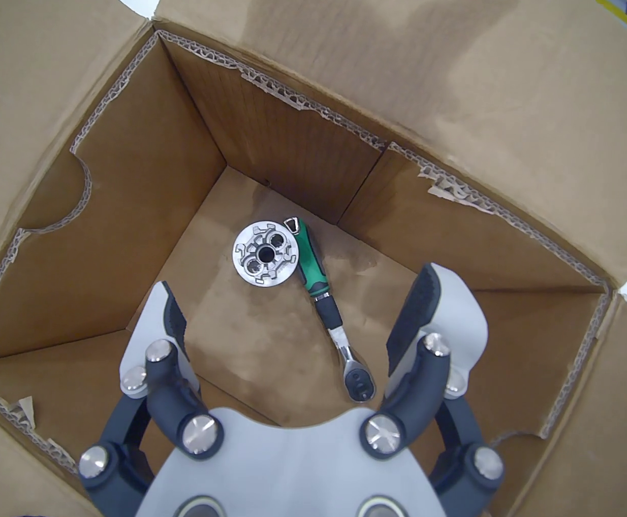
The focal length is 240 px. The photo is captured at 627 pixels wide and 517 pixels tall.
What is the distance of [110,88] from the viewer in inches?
5.15

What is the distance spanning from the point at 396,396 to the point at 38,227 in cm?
20.6

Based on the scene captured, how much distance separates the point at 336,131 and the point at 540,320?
0.615ft

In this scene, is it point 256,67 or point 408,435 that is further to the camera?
point 256,67

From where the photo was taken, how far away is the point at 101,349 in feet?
0.692

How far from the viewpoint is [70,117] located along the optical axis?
0.409 feet

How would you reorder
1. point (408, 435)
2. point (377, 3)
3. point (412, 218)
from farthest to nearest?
point (412, 218)
point (377, 3)
point (408, 435)

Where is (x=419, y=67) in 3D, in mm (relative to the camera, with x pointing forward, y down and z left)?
(122, -97, -54)

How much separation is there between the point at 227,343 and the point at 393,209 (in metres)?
0.220

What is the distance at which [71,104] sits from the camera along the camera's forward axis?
0.411 feet

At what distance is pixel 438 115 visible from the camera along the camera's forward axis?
4.86 inches

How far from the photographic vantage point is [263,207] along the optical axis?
287 millimetres

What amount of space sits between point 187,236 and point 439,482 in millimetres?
298

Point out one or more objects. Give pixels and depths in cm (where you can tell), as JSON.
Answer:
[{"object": "round machined metal disc", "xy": [264, 253]}, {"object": "green-handled chrome ratchet", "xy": [323, 302], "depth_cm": 25.4}]

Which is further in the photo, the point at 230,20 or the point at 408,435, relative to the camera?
the point at 230,20

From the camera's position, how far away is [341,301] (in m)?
0.274

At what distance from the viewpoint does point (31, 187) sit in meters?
0.121

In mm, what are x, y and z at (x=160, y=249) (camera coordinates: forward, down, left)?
(255, -6, 167)
